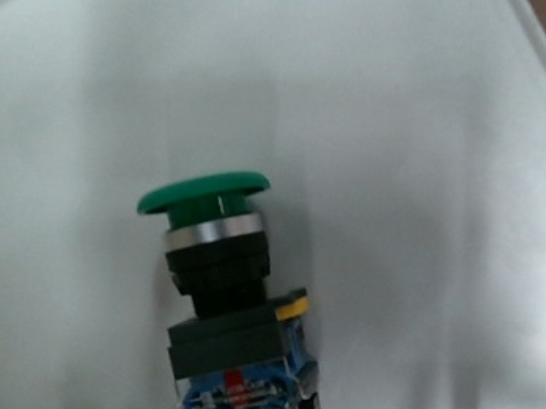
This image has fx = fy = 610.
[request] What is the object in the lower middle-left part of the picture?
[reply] It is a mushroom-head push button switch.
[request] Distance of the spot at pixel (288,316) from the lens? Report lengths in meters. Roughly is fine.
[reply] approx. 0.17 m
[request] What's the z-distance of the spot at pixel (449,187) from the camera? Report lengths in meters. Roughly is fine.
[reply] approx. 0.19 m
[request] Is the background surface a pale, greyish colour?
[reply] Yes, it is pale grey.
[request] Need depth of the point near (510,241) from the camera. Report lengths in meters. Roughly is fine.
[reply] approx. 0.18 m
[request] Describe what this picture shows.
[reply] A push button switch with a green mushroom-shaped cap, a silver ring and a black body lies on a pale grey surface, with its lower end cut off by the bottom of the picture.
[request] Are the camera and the green-capped button near (224,327) separated by more than 0.4 m?
[reply] no
